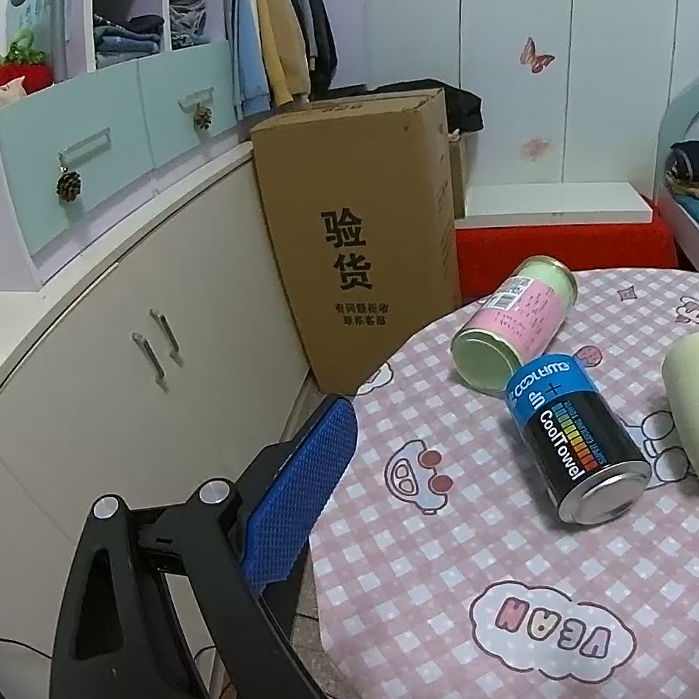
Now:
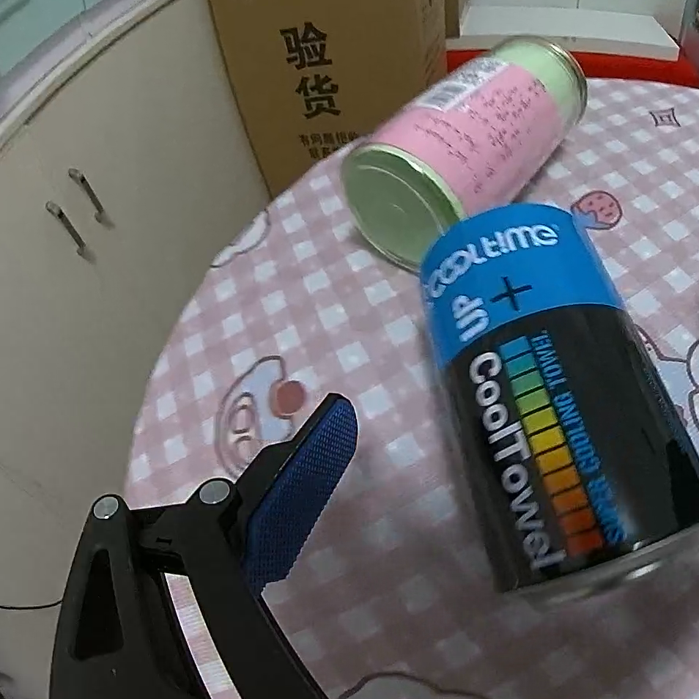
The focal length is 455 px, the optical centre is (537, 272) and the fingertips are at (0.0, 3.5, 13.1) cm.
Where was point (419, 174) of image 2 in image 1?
[502, 343]
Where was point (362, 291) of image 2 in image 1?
[463, 405]
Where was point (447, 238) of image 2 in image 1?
[518, 373]
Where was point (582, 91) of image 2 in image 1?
[574, 286]
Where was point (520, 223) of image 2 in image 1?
[552, 362]
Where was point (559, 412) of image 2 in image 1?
[577, 425]
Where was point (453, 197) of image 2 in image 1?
[517, 354]
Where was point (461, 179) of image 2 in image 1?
[519, 345]
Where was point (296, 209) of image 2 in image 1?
[409, 362]
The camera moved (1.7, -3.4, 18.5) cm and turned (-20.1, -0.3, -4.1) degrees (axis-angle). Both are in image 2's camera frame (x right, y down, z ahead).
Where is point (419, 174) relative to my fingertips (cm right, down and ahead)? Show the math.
Match in image 1: (502, 343)
Lens distortion: small
Without the rotation = (502, 343) rotated by (20.1, 0.3, 4.1) degrees = (505, 179)
Shift in x = 505 - 419 = 86 px
Pixels from centre = 505 - 537 = -32 px
Depth = (focal length * move right - pixels from centre * move ahead) / shift = (455 * 1.7 - (-32) * 18.5) / 86 = (773.5 - (-592)) / 86 = 1365.5 / 86 = 15.9 cm
Right of the camera ≈ -4.3 cm
Down from the camera ≈ -3.6 cm
From the fingertips = (right, down, depth) - fingertips = (-4.3, -3.6, 15.9) - (0.0, 3.5, 13.1) = (-4.3, -7.1, 2.8) cm
Between the fingers? no
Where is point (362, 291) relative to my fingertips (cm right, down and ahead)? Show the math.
Match in image 1: (463, 405)
Lens distortion: small
Without the rotation = (463, 405) rotated by (20.1, 0.3, 4.1) degrees = (465, 237)
Shift in x = 465 - 362 = 103 px
Pixels from centre = 465 - 537 = -72 px
Depth = (focal length * move right - pixels from centre * move ahead) / shift = (455 * 1.7 - (-72) * 18.5) / 103 = (773.5 - (-1332)) / 103 = 2105.5 / 103 = 20.4 cm
Right of the camera ≈ -8.3 cm
Down from the camera ≈ 0.9 cm
From the fingertips = (right, down, depth) - fingertips = (-8.3, 0.9, 20.4) - (0.0, 3.5, 13.1) = (-8.3, -2.6, 7.3) cm
Between the fingers? no
